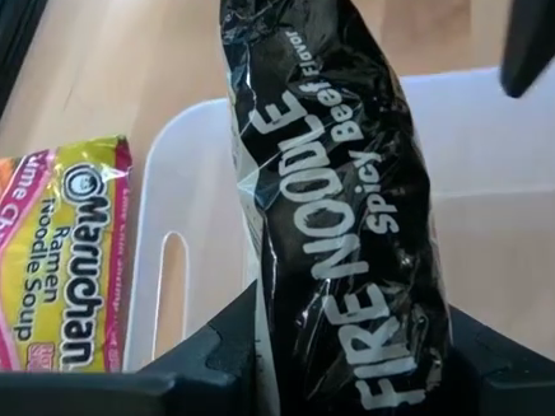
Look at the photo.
how far apart the black Fire Noodle packet at column 341, row 213 and the yellow-pink packet at column 14, row 257
Tell me briefly. Around 18.8cm.
What is the Euclidean distance between the point at column 522, row 208 and the point at column 116, row 265? Tell me briefly. Around 19.4cm, point to point.
Please tell me the depth of the yellow-pink packet at column 14, row 257 as seen from the camera. Tell me briefly. Approximately 19.5cm.
what depth is the point at column 173, row 131 at
Tell me briefly. Maybe 24.1cm.
Would the point at column 281, row 288 be farther from the viewpoint than the point at column 116, row 265? Yes or no? no
the depth at the black Fire Noodle packet at column 341, row 213? Tell me briefly. Looks like 6.4cm.
Can you tell how far the point at column 63, row 52 is from the camera? Tell me briefly. Close to 28.3cm.
distance camera the point at column 362, row 104
Tell me briefly. Its depth is about 7.1cm.
